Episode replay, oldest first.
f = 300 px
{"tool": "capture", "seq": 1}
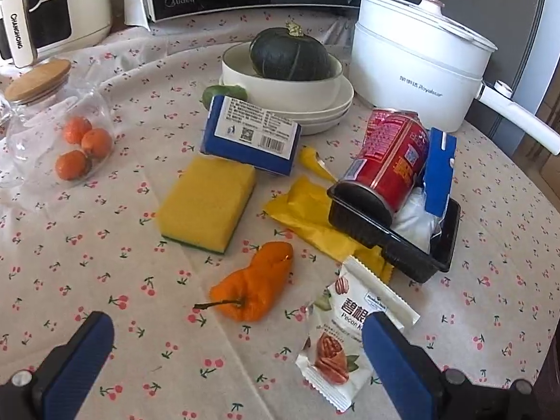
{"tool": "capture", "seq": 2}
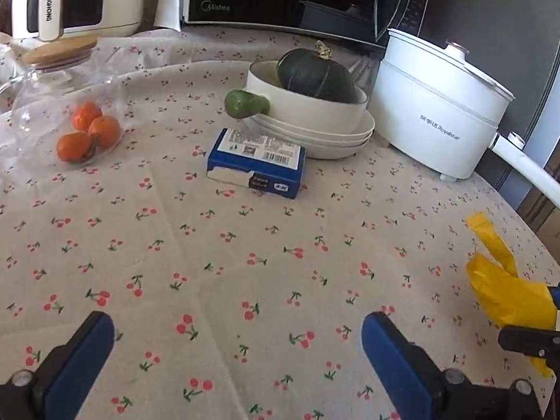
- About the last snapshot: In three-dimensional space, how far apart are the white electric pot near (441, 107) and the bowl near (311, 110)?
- About 19.2 cm
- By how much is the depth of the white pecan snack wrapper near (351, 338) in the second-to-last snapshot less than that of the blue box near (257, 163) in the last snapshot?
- 7.1 cm
